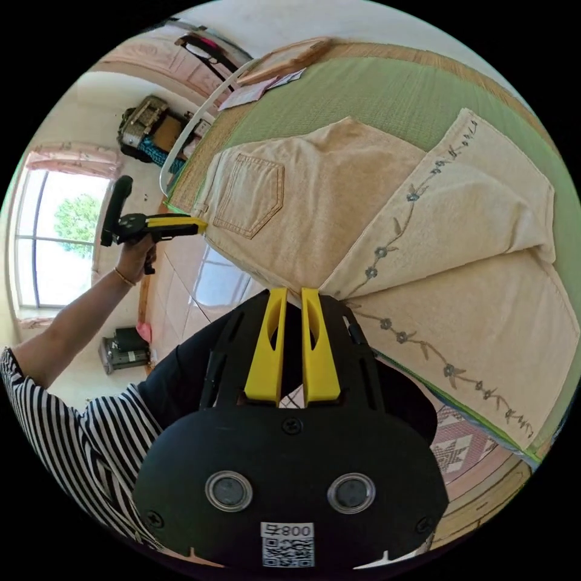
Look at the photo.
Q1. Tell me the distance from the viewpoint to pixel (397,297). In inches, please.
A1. around 5.7 inches

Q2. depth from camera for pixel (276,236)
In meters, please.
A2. around 0.209 meters

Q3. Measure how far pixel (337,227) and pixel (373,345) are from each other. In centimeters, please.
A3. around 12.9 centimeters

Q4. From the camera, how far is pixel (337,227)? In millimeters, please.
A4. around 174 millimeters

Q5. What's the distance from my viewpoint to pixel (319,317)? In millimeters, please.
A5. around 93 millimeters

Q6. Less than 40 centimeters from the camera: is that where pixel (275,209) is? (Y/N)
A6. Y

